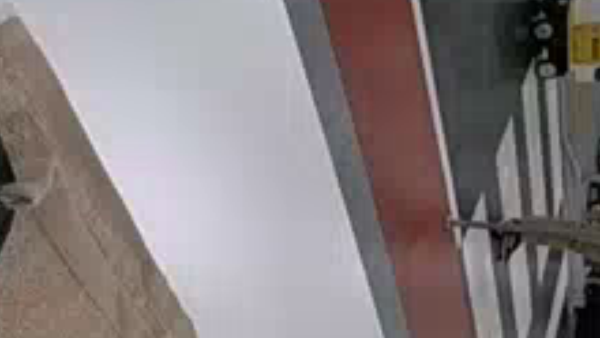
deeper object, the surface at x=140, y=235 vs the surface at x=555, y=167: the surface at x=555, y=167
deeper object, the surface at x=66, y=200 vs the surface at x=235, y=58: the surface at x=235, y=58
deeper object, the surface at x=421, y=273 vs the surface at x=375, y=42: the surface at x=421, y=273
